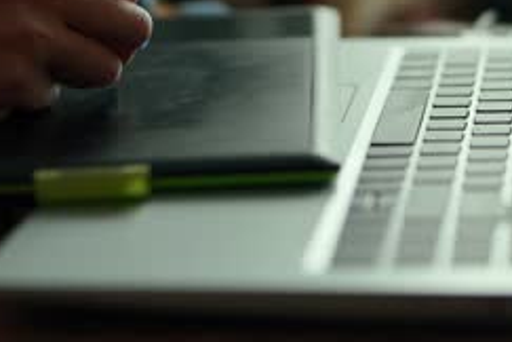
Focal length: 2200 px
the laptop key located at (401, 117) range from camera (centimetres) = 80
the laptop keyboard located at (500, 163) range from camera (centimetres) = 74
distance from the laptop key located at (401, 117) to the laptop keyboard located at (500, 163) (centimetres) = 7
